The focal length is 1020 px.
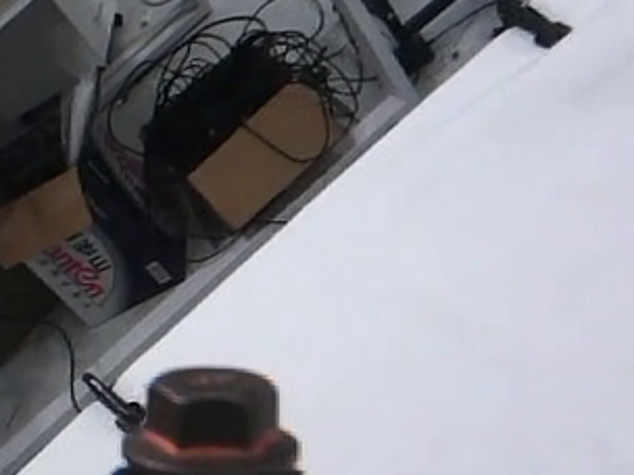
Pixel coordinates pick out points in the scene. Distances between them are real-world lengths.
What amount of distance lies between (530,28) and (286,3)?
6.386ft

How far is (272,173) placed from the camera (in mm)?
2082

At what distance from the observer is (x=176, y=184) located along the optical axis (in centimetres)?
208.2

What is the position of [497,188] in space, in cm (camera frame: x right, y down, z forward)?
(11.6, -3.2, 68.1)

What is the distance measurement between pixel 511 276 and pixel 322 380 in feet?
0.43

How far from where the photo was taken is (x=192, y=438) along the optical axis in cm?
11.3

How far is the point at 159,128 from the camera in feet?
7.17

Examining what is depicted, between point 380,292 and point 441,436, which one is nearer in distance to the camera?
point 441,436

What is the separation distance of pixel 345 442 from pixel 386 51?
1593 millimetres

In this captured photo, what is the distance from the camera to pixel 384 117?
2116mm

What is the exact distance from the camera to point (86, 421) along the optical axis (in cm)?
73.6

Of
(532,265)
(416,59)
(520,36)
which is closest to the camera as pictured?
(532,265)

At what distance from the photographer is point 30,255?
199.9cm

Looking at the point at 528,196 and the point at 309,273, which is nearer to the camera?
the point at 528,196

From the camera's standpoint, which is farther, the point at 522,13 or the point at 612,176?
the point at 522,13

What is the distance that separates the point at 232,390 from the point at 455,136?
0.64 metres

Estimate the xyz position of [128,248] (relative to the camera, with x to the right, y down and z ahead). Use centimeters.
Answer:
(-38.6, 2.3, 206.9)

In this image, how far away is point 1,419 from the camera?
2.09 metres

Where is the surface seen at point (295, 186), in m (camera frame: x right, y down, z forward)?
(-0.046, -0.106, 2.137)

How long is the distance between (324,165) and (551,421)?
1.61 metres

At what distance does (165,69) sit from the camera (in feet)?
8.68

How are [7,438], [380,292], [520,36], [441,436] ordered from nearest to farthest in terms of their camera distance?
[441,436] < [380,292] < [520,36] < [7,438]

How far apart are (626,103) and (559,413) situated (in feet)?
0.75
